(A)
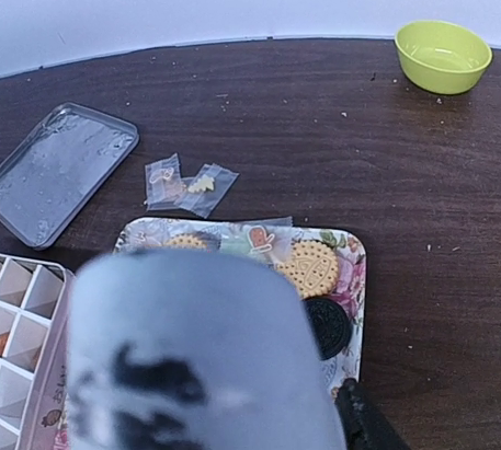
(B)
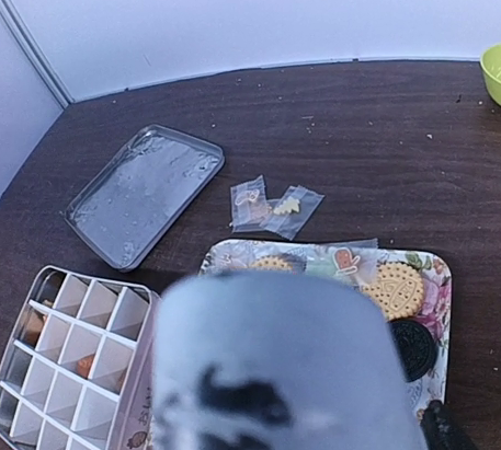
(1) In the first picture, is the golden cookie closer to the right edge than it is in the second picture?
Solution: No
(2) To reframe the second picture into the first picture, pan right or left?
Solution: Right
